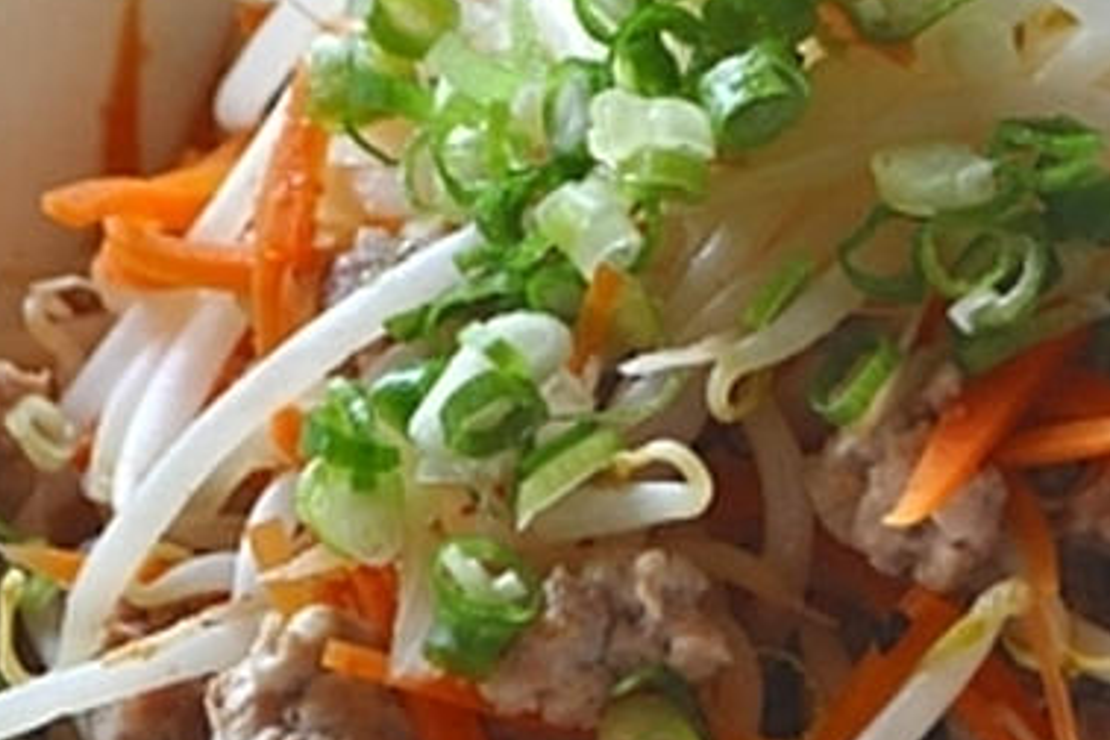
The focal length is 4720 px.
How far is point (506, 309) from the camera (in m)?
0.406
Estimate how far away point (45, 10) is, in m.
0.481
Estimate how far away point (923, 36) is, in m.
0.410
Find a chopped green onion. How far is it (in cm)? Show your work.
Pixel: (477, 603)
Edge pixels: (462, 673), (491, 541)
Apparent span = √((491 - 462)² + (673 - 541)²) = 135 px
Actual span ≈ 1.1 cm
Depth = focal length · actual span / apparent span = 4720 · 1.1 / 135 = 38.5 cm
